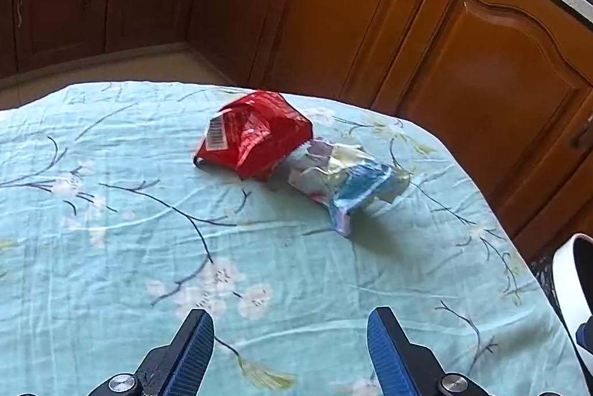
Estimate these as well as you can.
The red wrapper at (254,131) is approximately 6.6 centimeters in width.
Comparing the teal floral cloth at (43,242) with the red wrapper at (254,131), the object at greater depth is the red wrapper.
